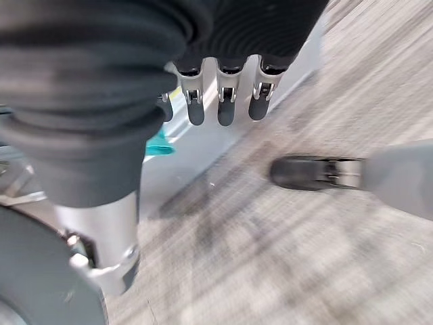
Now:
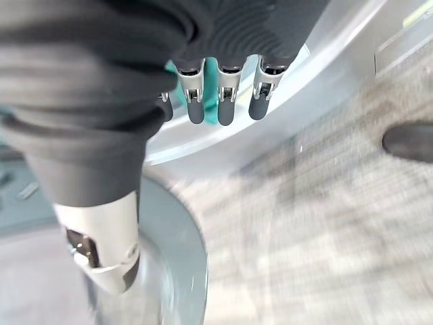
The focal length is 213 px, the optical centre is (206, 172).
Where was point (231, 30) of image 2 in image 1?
on the gripper
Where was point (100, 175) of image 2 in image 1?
on the gripper
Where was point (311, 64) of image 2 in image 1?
hidden
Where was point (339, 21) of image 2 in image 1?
hidden
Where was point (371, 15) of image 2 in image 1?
hidden
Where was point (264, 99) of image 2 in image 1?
on the gripper
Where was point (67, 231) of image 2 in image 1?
on the gripper
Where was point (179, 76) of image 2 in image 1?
on the gripper
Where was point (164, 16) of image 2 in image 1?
on the gripper
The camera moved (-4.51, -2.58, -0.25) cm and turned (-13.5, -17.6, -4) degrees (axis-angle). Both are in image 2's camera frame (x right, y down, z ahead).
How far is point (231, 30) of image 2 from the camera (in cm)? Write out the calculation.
Match in image 1: it moves with the camera, so can't triangulate
Depth ~ 7.0 cm
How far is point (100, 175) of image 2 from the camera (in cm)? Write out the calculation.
Match in image 1: it moves with the camera, so can't triangulate
Depth ~ 6.5 cm
